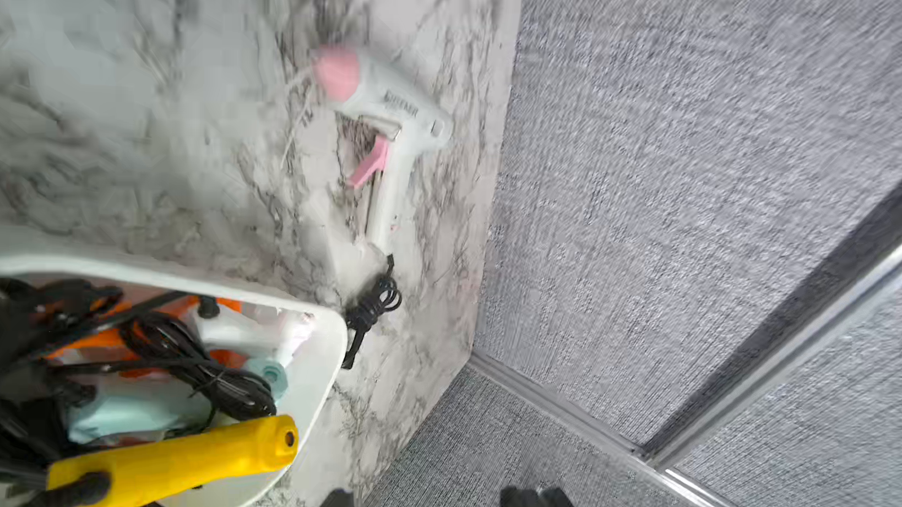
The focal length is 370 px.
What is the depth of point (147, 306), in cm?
16.9
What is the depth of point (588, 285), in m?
0.659
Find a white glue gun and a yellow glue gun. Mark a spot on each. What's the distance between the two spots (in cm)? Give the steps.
White glue gun: at (369, 92), depth ≈ 24.8 cm
Yellow glue gun: at (153, 471), depth ≈ 15.5 cm
Offset across the image ≈ 21.2 cm
Depth offset = 24.8 − 15.5 = 9.3 cm
Straight-line distance = √(offset across the image² + depth offset²) = √(21.2² + 9.3²) = 23.2 cm
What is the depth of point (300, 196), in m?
0.285
